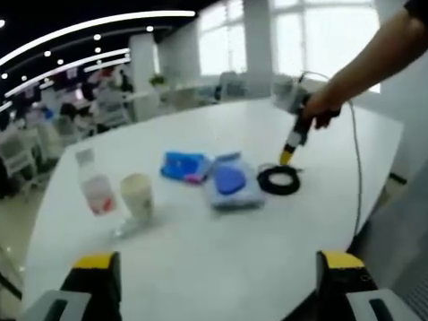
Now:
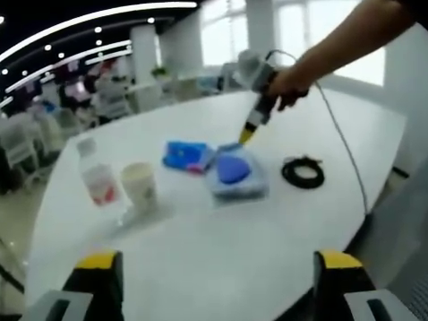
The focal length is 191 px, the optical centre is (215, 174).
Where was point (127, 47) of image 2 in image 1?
[126, 55]
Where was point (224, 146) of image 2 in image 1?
[221, 157]
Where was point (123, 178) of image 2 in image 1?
[121, 189]
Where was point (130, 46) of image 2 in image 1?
[128, 54]
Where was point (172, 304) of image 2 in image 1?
[170, 313]
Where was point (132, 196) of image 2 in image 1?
[130, 207]
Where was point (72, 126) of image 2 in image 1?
[71, 134]
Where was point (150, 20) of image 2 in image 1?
[149, 28]
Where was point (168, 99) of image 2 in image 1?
[166, 109]
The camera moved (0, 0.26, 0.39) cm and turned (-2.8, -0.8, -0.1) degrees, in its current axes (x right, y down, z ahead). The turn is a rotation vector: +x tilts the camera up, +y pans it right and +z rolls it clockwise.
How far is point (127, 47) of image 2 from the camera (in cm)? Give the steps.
Match in image 1: (126, 55)
Lens distortion: too large to triangulate
Depth ≈ 438.9 cm
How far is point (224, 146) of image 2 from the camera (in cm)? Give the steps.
Match in image 1: (221, 157)
Lens distortion: small
Without the rotation = (221, 157) rotated by (2.8, 0.8, 0.1) degrees = (224, 148)
Parallax in y = 148 − 146 = 2 px, too small to triangulate
Depth ≈ 52.3 cm
